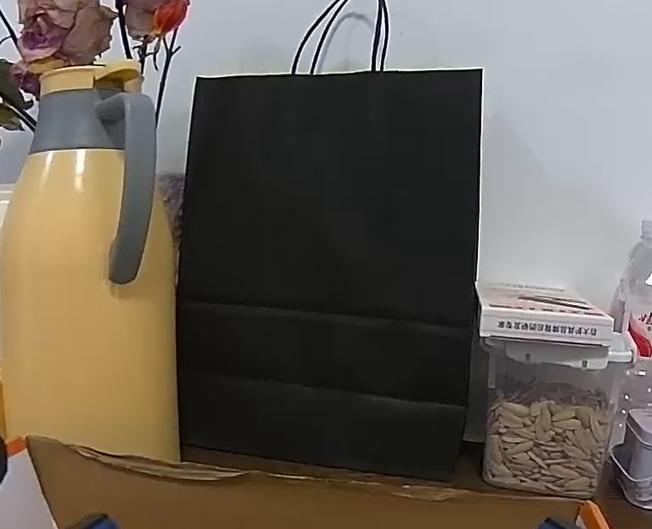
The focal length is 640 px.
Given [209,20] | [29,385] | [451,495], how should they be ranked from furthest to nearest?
1. [209,20]
2. [29,385]
3. [451,495]

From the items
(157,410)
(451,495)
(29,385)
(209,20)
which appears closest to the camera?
(451,495)

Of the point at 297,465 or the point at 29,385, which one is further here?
the point at 297,465

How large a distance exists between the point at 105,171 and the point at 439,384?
297 millimetres

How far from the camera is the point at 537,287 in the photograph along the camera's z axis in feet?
1.846

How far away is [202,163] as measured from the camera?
545 millimetres

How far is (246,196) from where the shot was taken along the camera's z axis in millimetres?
536

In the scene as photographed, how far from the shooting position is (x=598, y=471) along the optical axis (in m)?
0.444

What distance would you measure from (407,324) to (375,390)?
2.36 inches

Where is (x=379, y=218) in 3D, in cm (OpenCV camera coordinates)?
(4.2, -3.7, 50.1)

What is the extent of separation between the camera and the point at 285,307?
52.7 centimetres

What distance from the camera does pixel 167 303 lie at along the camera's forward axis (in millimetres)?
463

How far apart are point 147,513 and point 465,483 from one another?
10.46 inches

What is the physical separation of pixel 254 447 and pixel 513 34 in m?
0.453

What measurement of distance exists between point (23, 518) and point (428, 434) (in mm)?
311

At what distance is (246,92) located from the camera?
53.7 cm

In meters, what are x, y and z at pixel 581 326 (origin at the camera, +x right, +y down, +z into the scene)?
(0.179, 0.039, 0.421)

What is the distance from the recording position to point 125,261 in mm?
403

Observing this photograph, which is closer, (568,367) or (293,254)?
(568,367)

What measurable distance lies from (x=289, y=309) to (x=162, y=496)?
0.224 meters

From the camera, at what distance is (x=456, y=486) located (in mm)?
480

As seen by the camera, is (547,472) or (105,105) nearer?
(105,105)

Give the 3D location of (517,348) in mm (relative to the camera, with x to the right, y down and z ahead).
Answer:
(139, 59, 446)
